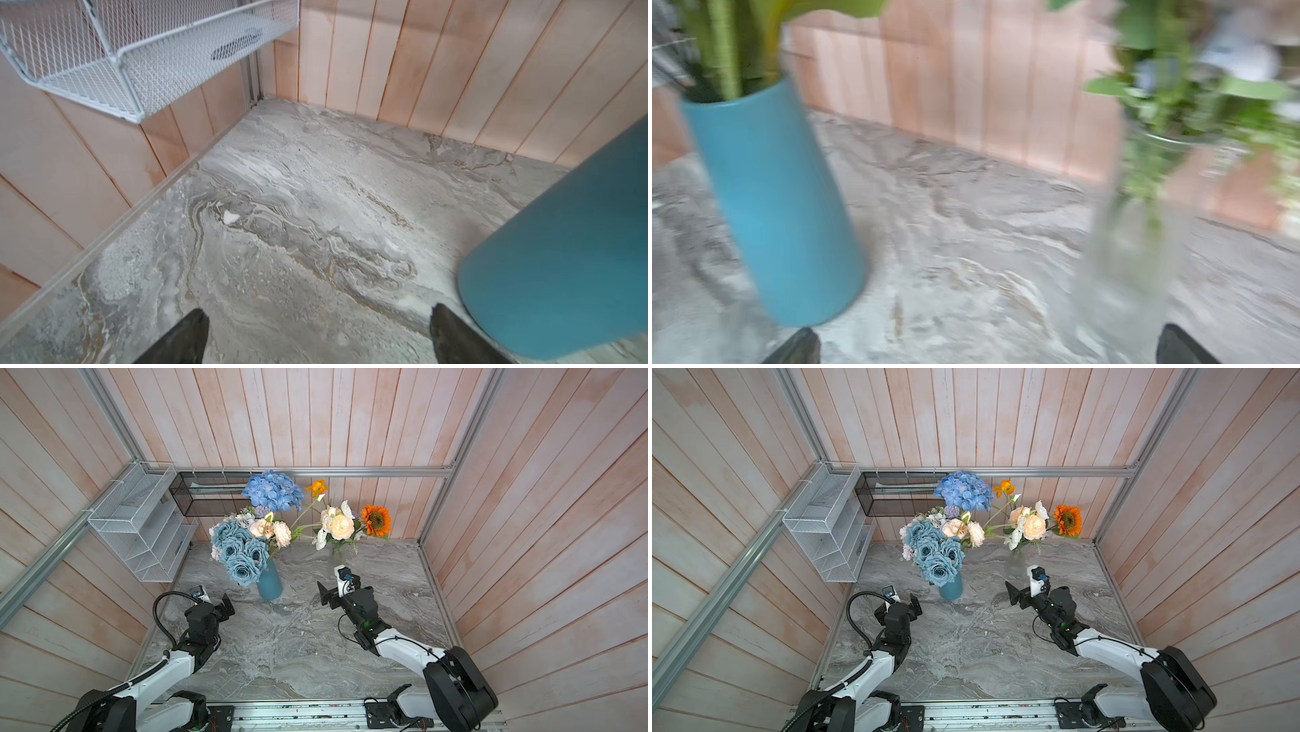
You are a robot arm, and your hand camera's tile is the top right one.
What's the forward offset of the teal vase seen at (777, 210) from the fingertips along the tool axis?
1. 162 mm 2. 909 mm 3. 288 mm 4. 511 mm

1. 162 mm

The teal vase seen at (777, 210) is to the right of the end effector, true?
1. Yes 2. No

2. No

